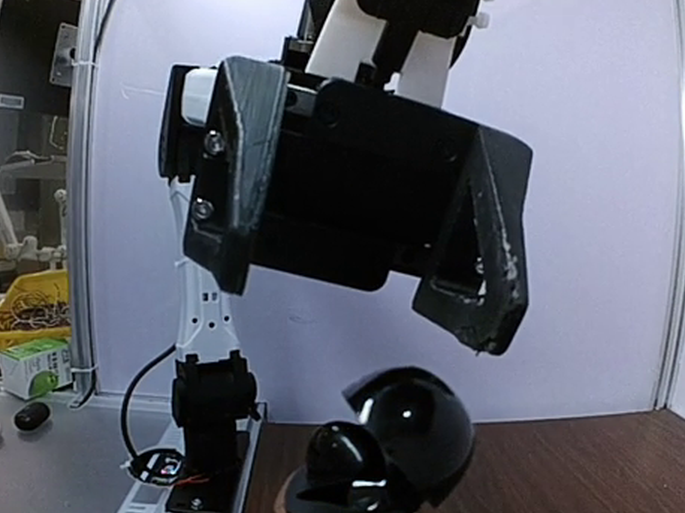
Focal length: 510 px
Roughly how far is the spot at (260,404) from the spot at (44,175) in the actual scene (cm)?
Around 56.0 centimeters.
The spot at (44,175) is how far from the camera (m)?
The camera is 0.799 meters from the spot at (44,175).
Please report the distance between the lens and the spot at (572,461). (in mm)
Maybe 589 millimeters.
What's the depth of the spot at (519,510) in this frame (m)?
The spot at (519,510) sits about 0.481 meters away.
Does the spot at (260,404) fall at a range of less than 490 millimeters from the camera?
Nope
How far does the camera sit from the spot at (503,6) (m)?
The depth is 0.719 meters.
